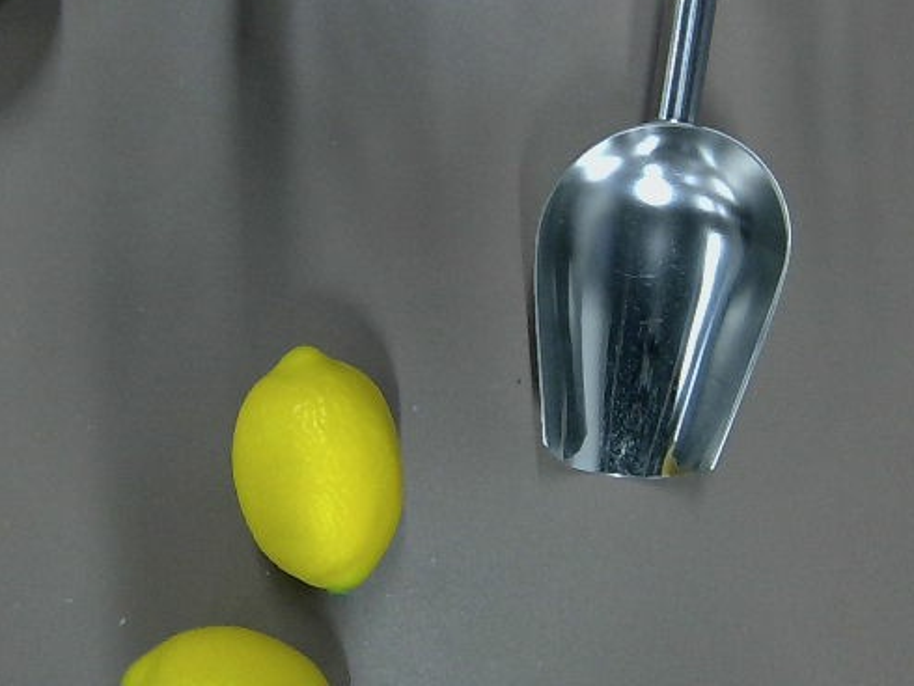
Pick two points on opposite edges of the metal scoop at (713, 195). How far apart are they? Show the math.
Physical span ≈ 8.0 cm
Edge pixels: (586, 151), (787, 221)
Span in pixels = √((787 - 586)² + (221 - 151)²) = 213 px
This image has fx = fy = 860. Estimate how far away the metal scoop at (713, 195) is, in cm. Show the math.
Depth = focal length × physical span / span in pixels = 860 × 8.0 / 213 = 32.3 cm
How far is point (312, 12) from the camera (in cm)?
38.1
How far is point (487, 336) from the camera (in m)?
0.370
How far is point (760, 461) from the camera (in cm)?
36.4
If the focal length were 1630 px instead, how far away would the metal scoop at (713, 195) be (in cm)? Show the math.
Depth = focal length × physical span / span in pixels = 1630 × 8.0 / 213 = 61.2 cm
